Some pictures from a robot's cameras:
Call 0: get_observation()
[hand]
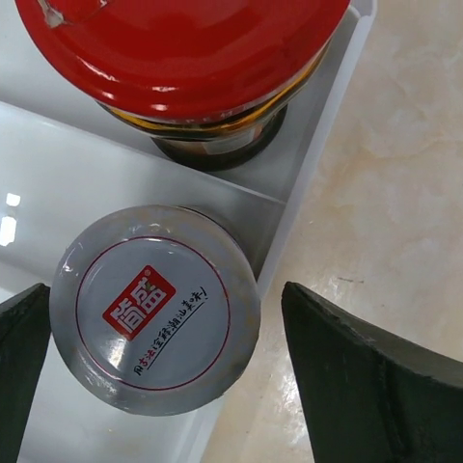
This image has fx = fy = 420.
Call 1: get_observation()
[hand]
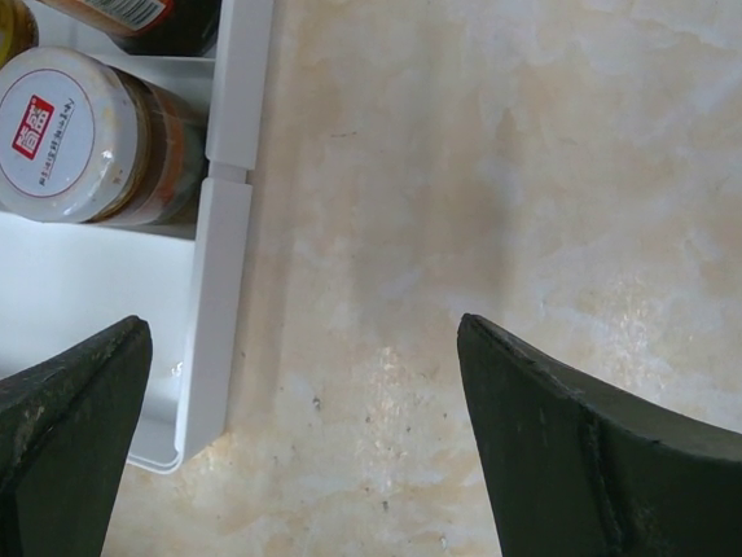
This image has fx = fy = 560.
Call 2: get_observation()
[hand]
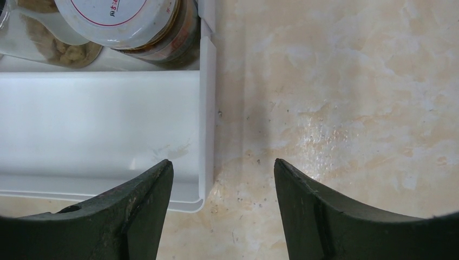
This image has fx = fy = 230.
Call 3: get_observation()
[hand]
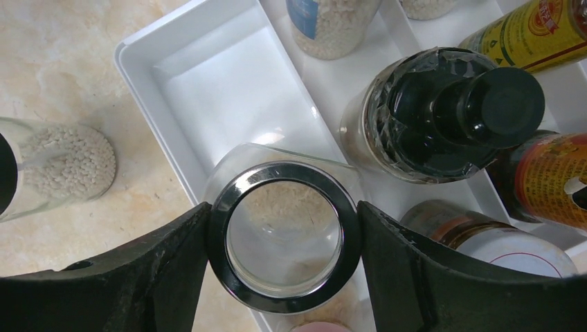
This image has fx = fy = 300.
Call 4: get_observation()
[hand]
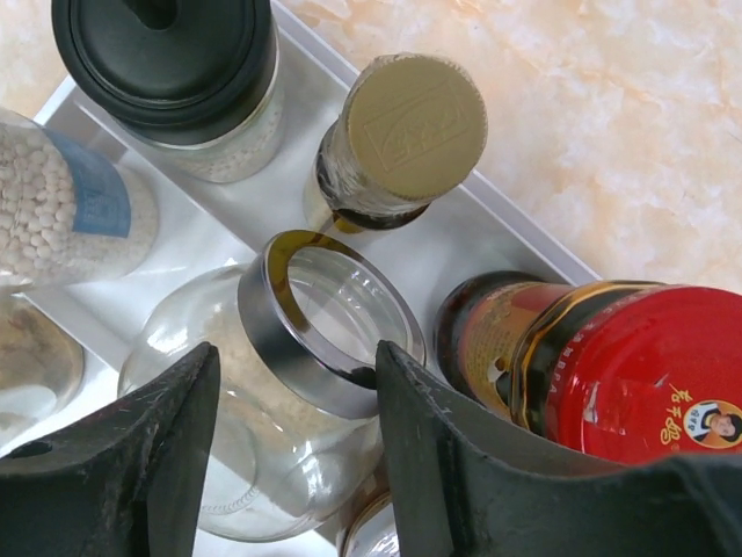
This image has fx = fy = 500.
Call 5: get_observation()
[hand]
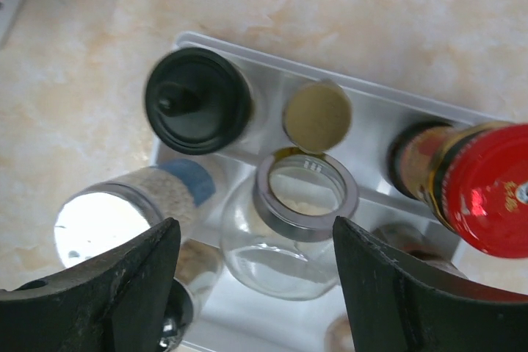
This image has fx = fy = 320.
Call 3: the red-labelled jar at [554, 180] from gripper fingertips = 14.6 cm
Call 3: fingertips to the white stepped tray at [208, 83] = 14.0 cm
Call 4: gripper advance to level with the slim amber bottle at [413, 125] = 0.6 cm
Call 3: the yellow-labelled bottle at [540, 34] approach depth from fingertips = 6.0 cm
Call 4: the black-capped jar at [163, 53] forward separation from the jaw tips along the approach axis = 5.8 cm
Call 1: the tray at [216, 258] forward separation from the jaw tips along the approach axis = 7.9 cm
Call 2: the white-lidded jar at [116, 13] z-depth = 11.3 cm
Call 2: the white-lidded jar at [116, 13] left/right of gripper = left
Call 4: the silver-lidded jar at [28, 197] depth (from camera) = 13.6 cm
